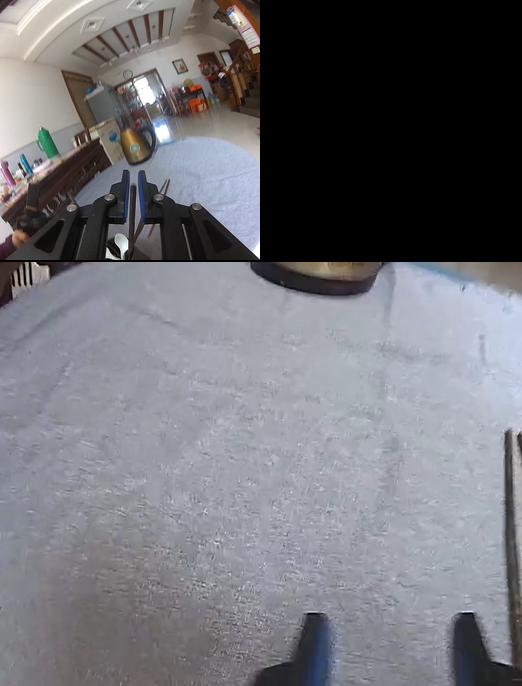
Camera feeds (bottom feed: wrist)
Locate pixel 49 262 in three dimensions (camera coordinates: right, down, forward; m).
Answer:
(-0.356, -0.331, 0.670)

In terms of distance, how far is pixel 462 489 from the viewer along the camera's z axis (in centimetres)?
32.8

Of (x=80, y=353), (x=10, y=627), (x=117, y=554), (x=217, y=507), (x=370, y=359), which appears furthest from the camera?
(x=370, y=359)

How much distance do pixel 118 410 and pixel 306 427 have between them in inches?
5.51

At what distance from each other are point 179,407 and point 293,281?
0.242 m

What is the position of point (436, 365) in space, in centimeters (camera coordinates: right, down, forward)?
(16.8, -10.9, 44.6)

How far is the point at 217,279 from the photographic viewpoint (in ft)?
1.676

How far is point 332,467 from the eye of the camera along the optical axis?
327mm

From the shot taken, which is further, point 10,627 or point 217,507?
point 217,507

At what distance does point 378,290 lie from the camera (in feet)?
1.810

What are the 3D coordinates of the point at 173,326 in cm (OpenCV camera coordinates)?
(-8.6, -13.5, 43.2)

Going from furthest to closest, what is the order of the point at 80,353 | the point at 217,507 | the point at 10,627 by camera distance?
the point at 80,353, the point at 217,507, the point at 10,627

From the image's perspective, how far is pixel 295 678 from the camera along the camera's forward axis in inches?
3.63

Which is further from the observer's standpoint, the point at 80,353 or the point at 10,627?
the point at 80,353

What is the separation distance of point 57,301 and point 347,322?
0.305 m

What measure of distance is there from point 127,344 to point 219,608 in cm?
26.0

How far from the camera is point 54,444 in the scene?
31.5cm

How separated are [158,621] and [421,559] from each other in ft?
0.524

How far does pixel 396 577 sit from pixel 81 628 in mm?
180

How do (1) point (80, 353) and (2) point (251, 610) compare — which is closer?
(2) point (251, 610)

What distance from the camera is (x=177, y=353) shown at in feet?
1.322

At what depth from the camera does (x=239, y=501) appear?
29.8 centimetres

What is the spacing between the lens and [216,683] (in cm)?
21.8
